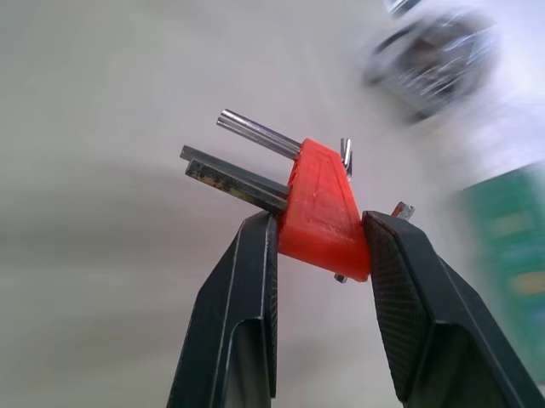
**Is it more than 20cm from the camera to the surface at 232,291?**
no

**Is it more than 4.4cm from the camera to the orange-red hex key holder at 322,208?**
yes

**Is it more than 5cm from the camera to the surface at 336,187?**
yes

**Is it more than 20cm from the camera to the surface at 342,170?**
no

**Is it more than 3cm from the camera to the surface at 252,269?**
yes

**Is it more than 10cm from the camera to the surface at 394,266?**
no

